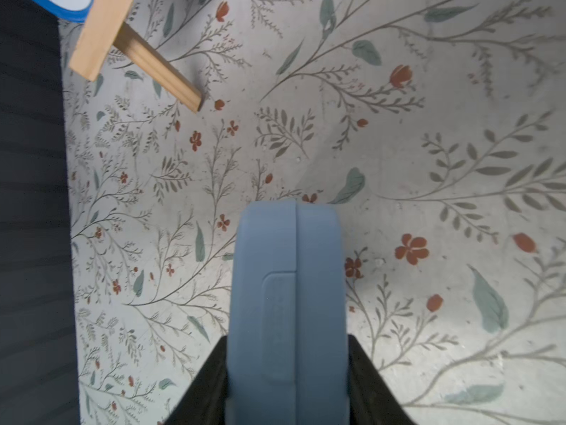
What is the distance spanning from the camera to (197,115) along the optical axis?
22.0cm

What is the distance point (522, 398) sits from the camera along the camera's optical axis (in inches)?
4.37

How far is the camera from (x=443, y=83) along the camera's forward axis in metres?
0.127

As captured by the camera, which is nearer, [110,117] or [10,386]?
[110,117]

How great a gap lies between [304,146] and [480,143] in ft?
0.317

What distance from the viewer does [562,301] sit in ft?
0.342

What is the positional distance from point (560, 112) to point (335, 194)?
0.348ft

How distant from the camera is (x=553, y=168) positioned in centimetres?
10.6

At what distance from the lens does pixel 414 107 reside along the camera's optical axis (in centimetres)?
13.3

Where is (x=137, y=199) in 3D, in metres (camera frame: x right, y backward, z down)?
(-0.164, -0.268, -0.013)

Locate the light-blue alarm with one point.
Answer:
[285,294]

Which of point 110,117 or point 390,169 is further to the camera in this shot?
point 110,117

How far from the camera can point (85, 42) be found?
146 millimetres

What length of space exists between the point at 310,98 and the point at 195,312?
7.74 inches

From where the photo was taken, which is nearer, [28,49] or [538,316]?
[538,316]

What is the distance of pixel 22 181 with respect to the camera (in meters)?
0.369

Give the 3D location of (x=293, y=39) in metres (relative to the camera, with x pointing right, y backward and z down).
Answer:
(0.008, -0.171, -0.116)
